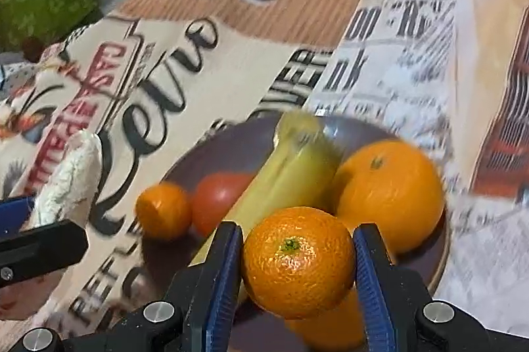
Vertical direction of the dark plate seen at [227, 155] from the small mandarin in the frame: up
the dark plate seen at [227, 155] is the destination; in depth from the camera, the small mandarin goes farther
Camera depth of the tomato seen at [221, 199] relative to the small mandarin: farther.
